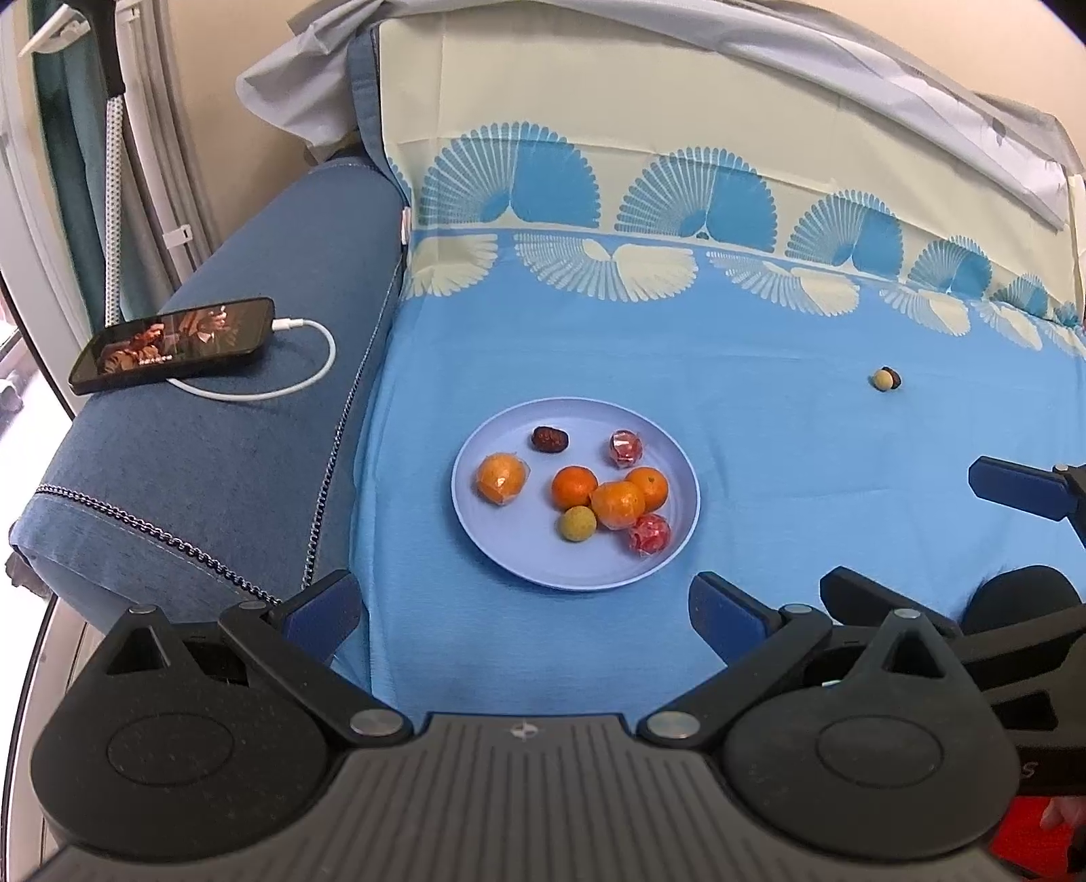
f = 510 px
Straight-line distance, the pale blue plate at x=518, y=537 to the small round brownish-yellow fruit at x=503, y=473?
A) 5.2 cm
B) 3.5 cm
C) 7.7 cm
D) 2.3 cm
A
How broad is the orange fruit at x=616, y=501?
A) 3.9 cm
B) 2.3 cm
A
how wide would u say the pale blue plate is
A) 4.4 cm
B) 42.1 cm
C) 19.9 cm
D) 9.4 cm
C
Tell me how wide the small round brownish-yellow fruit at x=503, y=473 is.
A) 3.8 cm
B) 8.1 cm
A
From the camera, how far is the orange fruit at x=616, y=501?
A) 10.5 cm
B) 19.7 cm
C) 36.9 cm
C
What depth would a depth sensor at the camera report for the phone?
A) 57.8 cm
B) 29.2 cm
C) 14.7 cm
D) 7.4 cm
B
